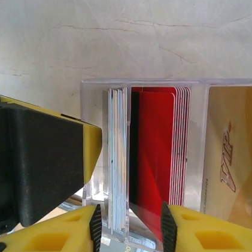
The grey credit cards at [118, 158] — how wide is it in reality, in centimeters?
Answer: 1.1 cm.
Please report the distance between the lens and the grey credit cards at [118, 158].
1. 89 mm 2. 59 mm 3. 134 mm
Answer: 3
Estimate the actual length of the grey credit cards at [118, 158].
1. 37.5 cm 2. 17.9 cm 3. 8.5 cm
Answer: 3
